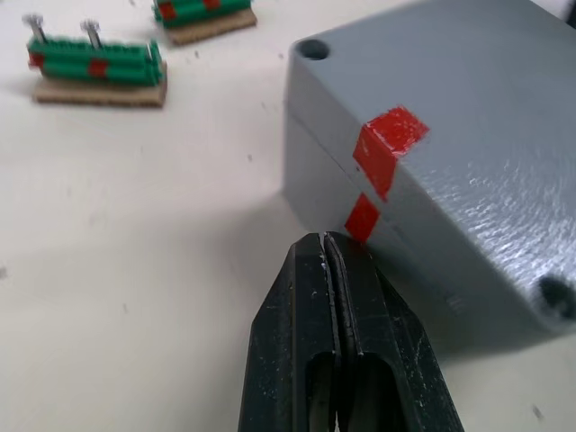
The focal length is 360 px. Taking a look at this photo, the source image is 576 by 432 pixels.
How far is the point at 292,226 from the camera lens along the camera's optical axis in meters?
0.118

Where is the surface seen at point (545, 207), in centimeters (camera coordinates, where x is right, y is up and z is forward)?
(4.6, 0.1, 6.3)

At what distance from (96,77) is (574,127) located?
0.157 meters

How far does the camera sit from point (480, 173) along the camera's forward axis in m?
0.066

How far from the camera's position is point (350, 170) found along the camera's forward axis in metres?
0.079

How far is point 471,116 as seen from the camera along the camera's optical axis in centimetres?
7.1

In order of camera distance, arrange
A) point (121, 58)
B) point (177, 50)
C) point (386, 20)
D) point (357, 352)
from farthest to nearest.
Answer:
point (177, 50), point (121, 58), point (386, 20), point (357, 352)

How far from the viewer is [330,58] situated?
0.077 metres

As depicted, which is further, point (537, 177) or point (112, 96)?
point (112, 96)

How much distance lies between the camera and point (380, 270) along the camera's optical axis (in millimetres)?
82

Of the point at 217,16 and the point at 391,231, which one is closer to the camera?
the point at 391,231

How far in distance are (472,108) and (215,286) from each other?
0.082 metres

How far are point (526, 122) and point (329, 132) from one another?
40 millimetres

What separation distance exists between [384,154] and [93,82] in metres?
0.133

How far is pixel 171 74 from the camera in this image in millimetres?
158

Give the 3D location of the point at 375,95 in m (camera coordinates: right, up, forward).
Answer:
(0.018, 0.024, 0.073)

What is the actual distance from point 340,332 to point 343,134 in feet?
0.132

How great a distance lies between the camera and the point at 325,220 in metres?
0.098

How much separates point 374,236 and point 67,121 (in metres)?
0.135

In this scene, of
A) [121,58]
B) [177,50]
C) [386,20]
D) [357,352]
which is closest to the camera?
[357,352]

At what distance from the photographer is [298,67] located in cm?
8.0

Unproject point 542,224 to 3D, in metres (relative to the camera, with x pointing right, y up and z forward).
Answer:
(0.045, -0.002, 0.061)

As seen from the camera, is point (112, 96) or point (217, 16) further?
point (217, 16)
